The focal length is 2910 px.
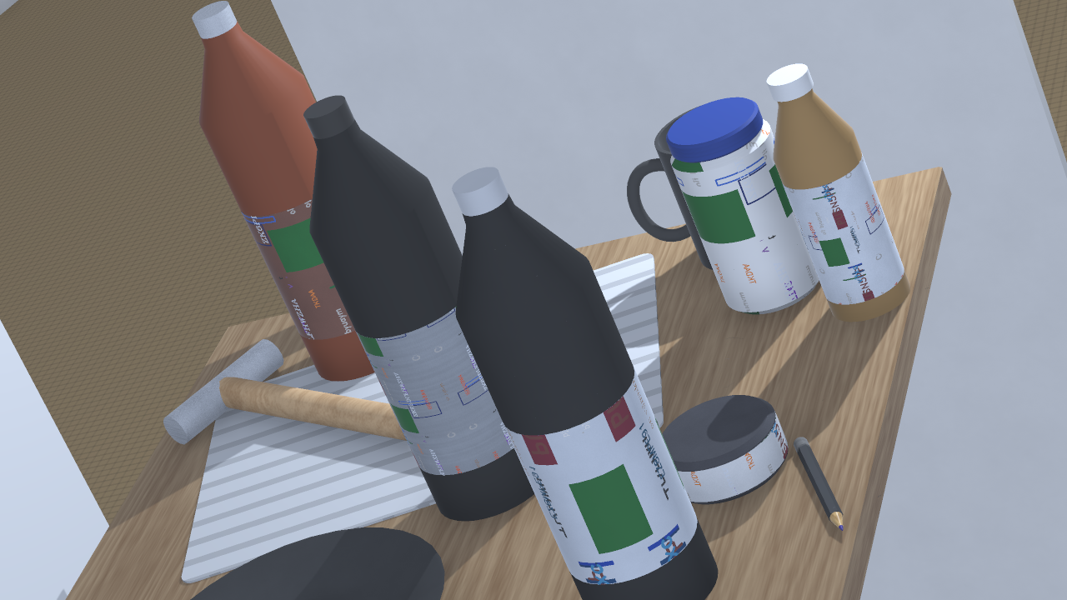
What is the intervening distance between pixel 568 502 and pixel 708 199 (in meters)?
0.372

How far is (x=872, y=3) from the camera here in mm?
2559

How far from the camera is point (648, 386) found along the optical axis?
2100 mm

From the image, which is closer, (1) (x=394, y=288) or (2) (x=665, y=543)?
(2) (x=665, y=543)

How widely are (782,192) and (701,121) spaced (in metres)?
0.078

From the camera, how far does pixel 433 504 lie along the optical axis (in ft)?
6.797

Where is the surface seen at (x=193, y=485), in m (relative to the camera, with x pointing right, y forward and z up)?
(-0.262, 2.239, -0.143)

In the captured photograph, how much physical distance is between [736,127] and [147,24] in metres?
4.141

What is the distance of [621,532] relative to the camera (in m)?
1.795

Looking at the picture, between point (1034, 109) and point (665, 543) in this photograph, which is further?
point (1034, 109)

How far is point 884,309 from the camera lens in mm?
2065

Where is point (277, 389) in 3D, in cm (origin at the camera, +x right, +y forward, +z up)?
(-20.0, 226.5, -7.0)

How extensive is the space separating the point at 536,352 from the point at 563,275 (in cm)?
4.9

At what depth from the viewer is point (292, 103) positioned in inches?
86.57

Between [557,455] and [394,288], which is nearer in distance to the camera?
[557,455]

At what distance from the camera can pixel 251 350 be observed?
7.687 feet

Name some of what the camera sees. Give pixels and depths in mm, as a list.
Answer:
- pencil [819,482]: 1888 mm
- hammer [275,401]: 2259 mm

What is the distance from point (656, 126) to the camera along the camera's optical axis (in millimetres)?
2675
